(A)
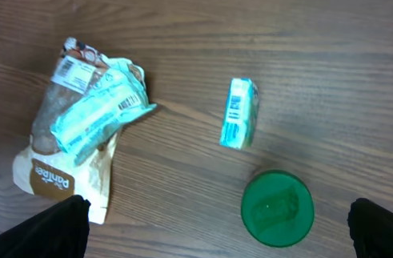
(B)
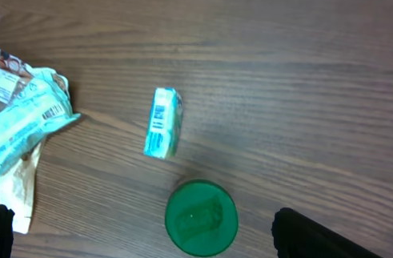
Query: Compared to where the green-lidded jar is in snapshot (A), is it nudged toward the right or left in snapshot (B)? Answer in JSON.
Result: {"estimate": "left"}
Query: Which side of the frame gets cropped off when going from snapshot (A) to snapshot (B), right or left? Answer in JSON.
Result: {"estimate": "left"}
